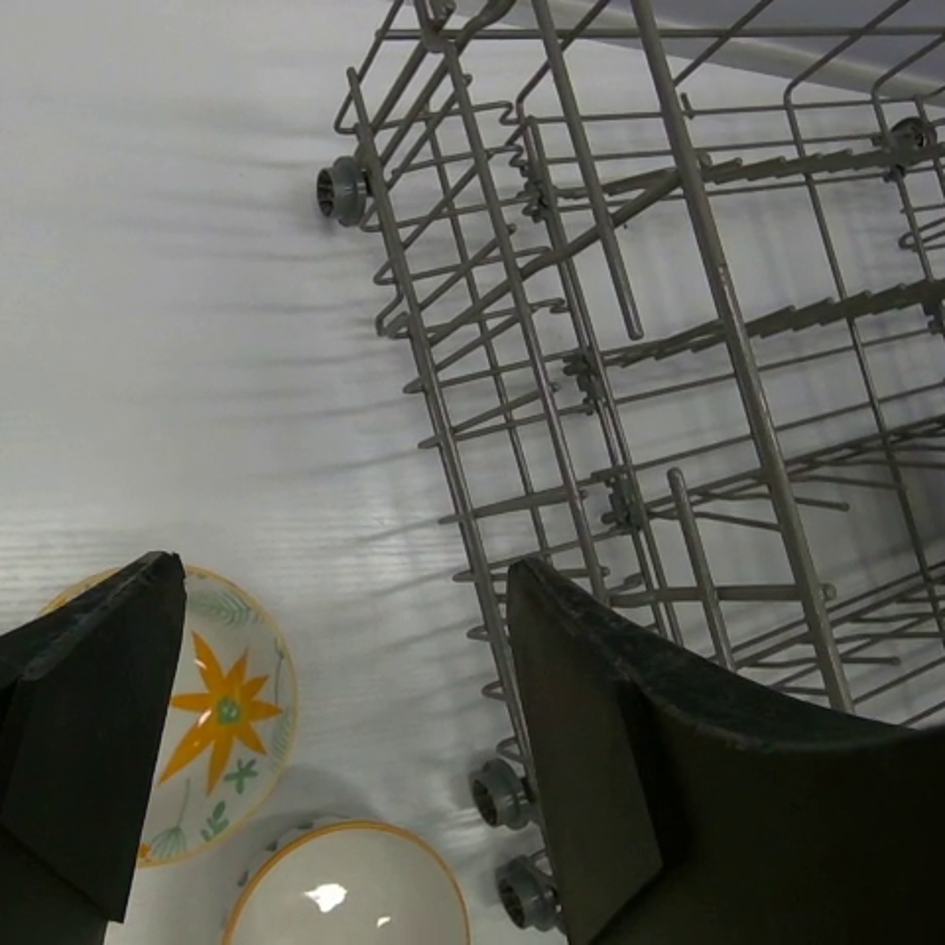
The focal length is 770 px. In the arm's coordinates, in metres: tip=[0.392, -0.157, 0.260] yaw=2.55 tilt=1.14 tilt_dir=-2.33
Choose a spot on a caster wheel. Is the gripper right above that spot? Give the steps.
Caster wheel: pixel (339, 186)
Where the gripper would land: (207, 617)
Error right in the image: about 0.058 m
Error up in the image: about 0.221 m
Image right, in the arm's axes = (cos(yaw), sin(yaw)) = (cos(2.55), sin(2.55)) = (-0.830, 0.558)
Image up, in the arm's axes = (-sin(yaw), cos(yaw)) = (-0.558, -0.830)
Move = error right * image right + error up * image up = 0.058 * (-0.830, 0.558) + 0.221 * (-0.558, -0.830) = (-0.171, -0.151) m
Target = tip + move = (0.392, -0.157) + (-0.171, -0.151) = (0.221, -0.308) m
Length of the move = sqrt((-0.171)^2 + (-0.151)^2) = 0.228 m
Lined up (within 0.02 m)? 0.228 >= 0.02, so no
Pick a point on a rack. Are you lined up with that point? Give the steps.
Rack: pixel (693, 306)
Where the gripper would land: (207, 617)
Error right in the image: about 0.310 m
Error up in the image: about 0.205 m
Image right, in the arm's axes = (cos(yaw), sin(yaw)) = (cos(2.55), sin(2.55)) = (-0.830, 0.558)
Image up, in the arm's axes = (-sin(yaw), cos(yaw)) = (-0.558, -0.830)
Move = error right * image right + error up * image up = 0.310 * (-0.830, 0.558) + 0.205 * (-0.558, -0.830) = (-0.372, 0.003) m
Target = tip + move = (0.392, -0.157) + (-0.372, 0.003) = (0.020, -0.154) m
Length of the move = sqrt((-0.372)^2 + 0.003^2) = 0.372 m
Lined up (within 0.02 m)? 0.372 >= 0.02, so no
